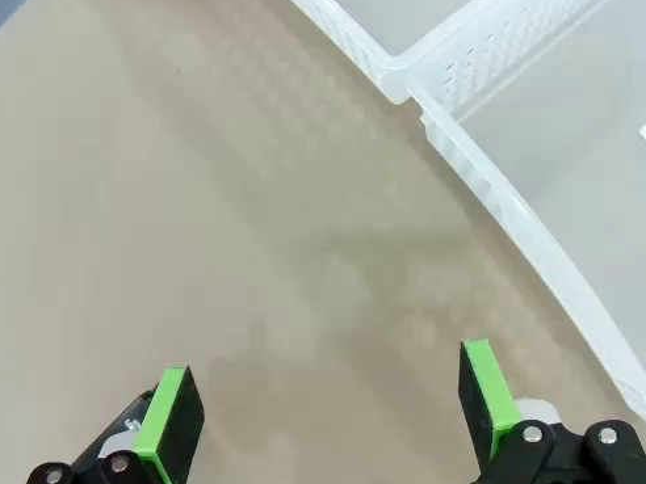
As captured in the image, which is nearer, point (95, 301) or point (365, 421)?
point (365, 421)

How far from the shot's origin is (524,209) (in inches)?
6.52

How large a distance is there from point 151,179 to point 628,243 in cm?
27.7

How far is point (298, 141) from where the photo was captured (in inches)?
10.19

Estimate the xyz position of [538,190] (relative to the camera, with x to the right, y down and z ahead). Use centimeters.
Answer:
(11.5, -2.6, 23.5)

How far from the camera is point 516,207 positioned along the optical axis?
16.7cm

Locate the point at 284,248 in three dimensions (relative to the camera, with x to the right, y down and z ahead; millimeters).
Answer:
(-21, 4, 255)

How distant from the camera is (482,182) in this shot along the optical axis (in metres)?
0.203

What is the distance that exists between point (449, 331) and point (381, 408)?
0.054m

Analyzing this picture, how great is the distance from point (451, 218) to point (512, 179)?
40 mm

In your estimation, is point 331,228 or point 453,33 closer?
point 453,33

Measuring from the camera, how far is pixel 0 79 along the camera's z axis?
299mm

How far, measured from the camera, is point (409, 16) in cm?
25.2

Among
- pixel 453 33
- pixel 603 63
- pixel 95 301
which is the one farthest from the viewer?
pixel 95 301

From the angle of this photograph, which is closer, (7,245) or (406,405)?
(406,405)

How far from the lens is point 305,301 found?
0.251 m

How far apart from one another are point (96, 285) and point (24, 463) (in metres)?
0.154

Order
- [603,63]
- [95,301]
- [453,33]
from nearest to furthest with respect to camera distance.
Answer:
[453,33] → [603,63] → [95,301]

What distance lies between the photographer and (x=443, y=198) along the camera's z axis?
24.5cm

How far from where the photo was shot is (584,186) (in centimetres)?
23.1

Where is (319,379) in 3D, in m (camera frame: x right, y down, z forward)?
(-0.001, 0.073, 0.246)

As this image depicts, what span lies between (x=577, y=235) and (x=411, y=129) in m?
0.107

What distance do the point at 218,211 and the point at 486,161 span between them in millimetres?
152
